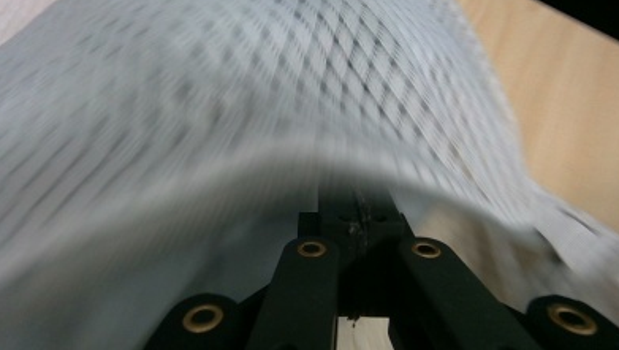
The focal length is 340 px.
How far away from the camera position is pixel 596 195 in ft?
0.553

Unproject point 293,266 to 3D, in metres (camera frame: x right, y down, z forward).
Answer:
(-0.003, 0.018, 0.068)

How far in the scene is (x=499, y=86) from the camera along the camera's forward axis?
0.194m

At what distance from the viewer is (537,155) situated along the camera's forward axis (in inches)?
6.90

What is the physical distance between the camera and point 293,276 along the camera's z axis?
0.213ft

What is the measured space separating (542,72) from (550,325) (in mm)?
202

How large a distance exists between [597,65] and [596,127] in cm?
5.3

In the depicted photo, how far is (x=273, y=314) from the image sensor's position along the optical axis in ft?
0.181

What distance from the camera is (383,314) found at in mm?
80

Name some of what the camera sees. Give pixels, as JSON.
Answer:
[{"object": "blurred mesh bag", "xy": [258, 84]}]

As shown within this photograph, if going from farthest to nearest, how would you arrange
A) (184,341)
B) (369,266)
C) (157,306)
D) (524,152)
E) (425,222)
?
(524,152)
(425,222)
(157,306)
(369,266)
(184,341)

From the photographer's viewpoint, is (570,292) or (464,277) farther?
(570,292)

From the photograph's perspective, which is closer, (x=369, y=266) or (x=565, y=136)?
(x=369, y=266)

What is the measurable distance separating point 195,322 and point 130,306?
73mm

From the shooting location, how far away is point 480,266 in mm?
144

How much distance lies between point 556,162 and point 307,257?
0.167 metres

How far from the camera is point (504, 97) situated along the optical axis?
0.627 ft

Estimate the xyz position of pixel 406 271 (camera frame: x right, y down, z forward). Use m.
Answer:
(0.019, 0.019, 0.067)
